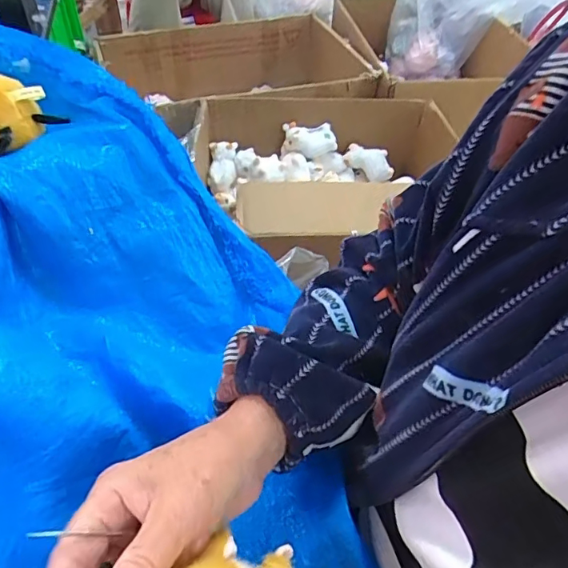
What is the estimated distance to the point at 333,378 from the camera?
30.2cm

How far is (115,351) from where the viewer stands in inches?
18.28

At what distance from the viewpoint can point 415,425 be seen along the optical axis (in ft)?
0.863

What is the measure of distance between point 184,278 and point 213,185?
2.306 ft

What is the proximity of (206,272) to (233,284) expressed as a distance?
3.4 centimetres

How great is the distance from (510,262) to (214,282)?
1.201 feet

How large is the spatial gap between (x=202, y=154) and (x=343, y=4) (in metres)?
0.855

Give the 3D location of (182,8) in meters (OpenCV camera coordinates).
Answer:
(-0.330, -0.900, 1.622)

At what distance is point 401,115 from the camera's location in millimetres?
1230

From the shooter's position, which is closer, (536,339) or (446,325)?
(536,339)

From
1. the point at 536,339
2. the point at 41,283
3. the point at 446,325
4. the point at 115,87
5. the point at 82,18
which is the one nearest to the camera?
the point at 536,339

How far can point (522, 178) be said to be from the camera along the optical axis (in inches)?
9.16

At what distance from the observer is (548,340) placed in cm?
21.1

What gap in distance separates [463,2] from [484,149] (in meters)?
1.675

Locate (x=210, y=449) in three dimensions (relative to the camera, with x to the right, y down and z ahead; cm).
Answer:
(-3.8, 8.6, 25.9)

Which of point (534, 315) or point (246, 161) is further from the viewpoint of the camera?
point (246, 161)

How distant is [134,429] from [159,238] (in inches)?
7.99

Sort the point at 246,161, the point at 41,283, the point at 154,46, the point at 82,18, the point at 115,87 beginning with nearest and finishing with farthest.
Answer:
the point at 41,283 → the point at 115,87 → the point at 246,161 → the point at 154,46 → the point at 82,18

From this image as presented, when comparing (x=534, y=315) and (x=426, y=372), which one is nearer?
(x=534, y=315)

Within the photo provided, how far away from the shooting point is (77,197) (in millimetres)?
487

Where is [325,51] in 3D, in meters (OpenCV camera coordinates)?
(0.134, -0.754, 1.613)

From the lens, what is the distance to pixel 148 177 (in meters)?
0.524

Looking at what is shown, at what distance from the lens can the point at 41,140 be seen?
50.4 centimetres
